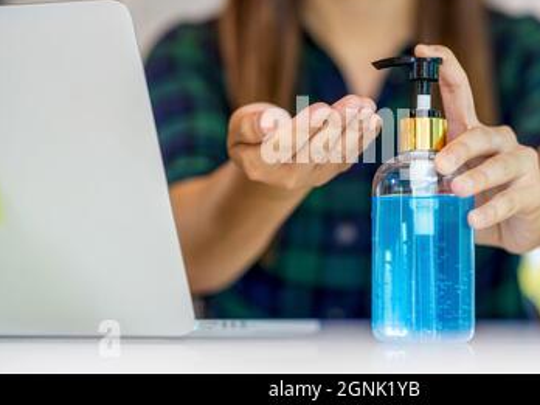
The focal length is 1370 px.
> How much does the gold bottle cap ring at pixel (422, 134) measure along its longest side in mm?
31 mm
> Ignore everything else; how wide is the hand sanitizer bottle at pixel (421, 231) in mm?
63 mm
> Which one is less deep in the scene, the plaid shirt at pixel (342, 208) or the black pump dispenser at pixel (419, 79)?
The black pump dispenser
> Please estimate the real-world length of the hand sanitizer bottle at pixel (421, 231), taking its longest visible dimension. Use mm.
186 mm
